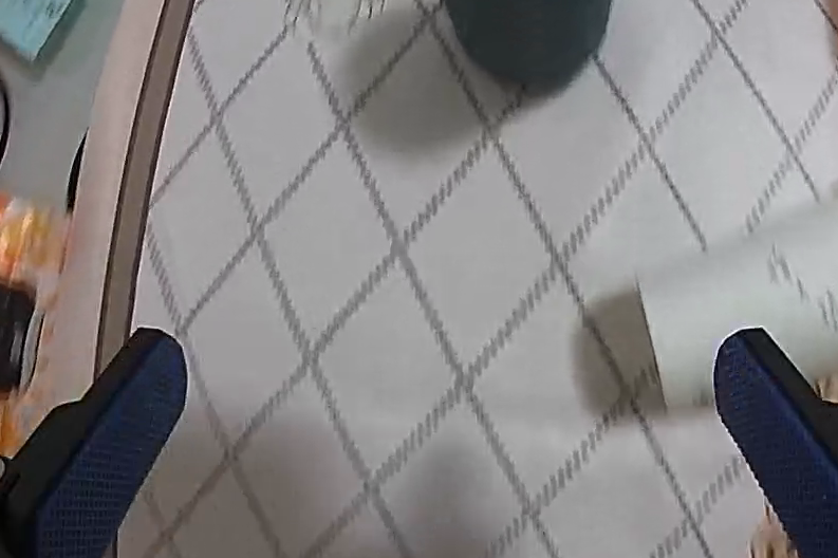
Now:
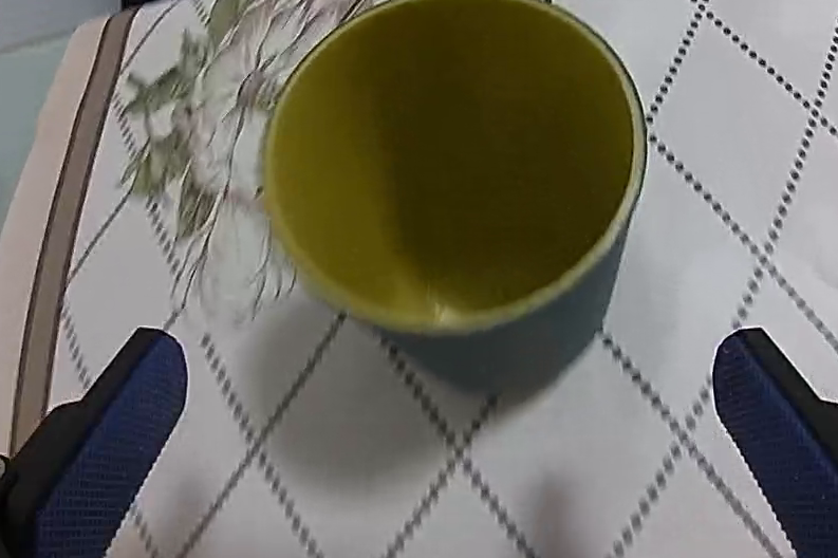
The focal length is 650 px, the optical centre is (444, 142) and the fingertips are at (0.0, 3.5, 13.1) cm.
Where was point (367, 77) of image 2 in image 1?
out of view
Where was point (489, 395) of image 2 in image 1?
[517, 91]
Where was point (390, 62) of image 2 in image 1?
out of view
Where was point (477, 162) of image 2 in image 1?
out of view
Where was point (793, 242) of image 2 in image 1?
[742, 28]
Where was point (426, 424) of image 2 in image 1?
[469, 110]
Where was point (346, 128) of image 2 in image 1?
out of view
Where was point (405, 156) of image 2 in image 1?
out of view
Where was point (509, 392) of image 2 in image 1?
[530, 90]
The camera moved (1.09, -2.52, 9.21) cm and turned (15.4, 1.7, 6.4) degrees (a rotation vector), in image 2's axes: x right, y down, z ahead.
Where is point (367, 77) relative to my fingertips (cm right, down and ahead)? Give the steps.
Match in image 1: out of view, so can't triangulate
Depth by eye ≈ 14.0 cm
Right of the camera = (x - centre x) * depth / focal length = (367 - 444) * 14.0 / 650 = -1.7 cm
Down from the camera = (y - centre y) * depth / focal length = (77 - 142) * 14.0 / 650 = -1.4 cm
From the fingertips = (right, down, depth) - fingertips = (-1.7, -1.4, 14.0) - (0.0, 3.5, 13.1) = (-1.7, -4.9, 0.9) cm
Between the fingers? no
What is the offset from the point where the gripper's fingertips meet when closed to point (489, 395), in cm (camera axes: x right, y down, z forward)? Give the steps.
Match in image 1: (517, 91)
Lens distortion: too large to triangulate
Depth by eye ≈ 18.7 cm
Right of the camera ≈ 1.4 cm
Down from the camera ≈ 7.7 cm
From the fingertips = (right, down, depth) - fingertips = (1.4, 7.7, 18.7) - (0.0, 3.5, 13.1) = (1.4, 4.2, 5.6) cm
Between the fingers? no
